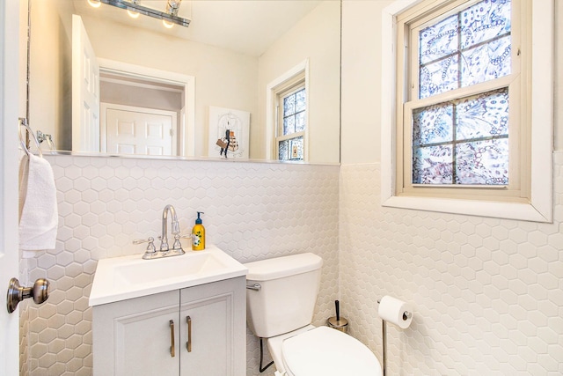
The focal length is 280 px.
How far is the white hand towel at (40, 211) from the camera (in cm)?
84.7
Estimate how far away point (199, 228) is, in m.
1.370
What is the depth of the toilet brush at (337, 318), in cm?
178.6
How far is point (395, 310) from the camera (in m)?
1.364
